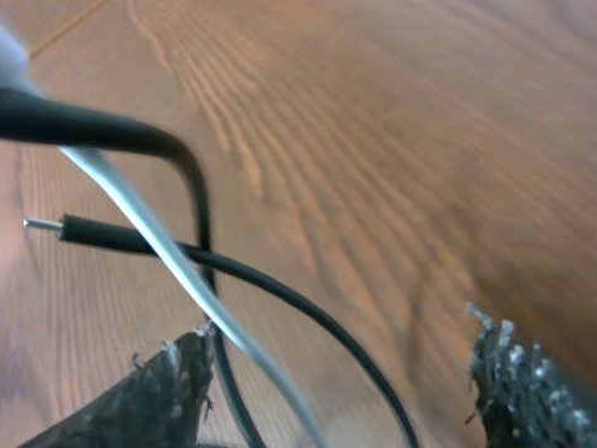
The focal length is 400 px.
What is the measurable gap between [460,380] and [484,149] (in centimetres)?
12.8

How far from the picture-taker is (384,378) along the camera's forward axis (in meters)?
0.188

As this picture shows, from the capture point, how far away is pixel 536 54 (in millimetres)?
241

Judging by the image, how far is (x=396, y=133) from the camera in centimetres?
25.7

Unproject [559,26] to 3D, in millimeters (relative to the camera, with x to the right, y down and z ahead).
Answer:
(168, -127, 244)

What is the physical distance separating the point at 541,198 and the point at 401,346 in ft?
0.342

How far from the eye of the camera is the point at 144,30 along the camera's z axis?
1.640ft

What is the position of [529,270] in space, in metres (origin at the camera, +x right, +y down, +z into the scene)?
(0.110, 0.022, 0.183)

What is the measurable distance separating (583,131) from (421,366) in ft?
0.501

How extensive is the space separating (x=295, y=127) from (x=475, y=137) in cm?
13.0

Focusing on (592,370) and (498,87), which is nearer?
(592,370)

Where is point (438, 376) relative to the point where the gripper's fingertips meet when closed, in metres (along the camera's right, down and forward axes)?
(0.056, 0.035, 0.084)

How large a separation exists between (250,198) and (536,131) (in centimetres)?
18.4

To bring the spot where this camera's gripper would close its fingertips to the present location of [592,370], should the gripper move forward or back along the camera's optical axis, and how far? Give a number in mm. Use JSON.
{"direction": "forward", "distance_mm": 60}

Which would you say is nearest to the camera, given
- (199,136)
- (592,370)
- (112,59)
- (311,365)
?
(592,370)

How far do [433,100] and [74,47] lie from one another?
20.50 inches

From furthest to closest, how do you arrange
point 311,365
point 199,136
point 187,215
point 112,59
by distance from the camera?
point 112,59
point 199,136
point 187,215
point 311,365

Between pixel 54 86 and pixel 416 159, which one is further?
pixel 54 86

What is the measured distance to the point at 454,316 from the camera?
18.8cm

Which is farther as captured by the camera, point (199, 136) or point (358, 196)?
point (199, 136)

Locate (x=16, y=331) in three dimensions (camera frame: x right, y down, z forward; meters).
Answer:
(-0.211, 0.081, 0.320)

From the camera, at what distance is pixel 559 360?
16.0 cm

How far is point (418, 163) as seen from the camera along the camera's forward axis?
239 millimetres

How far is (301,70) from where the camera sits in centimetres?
33.2

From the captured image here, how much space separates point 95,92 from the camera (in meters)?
0.470

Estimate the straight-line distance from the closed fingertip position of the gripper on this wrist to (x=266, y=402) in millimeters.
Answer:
129

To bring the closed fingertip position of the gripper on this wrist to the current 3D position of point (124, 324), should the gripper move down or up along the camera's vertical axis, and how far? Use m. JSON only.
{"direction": "down", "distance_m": 0.032}
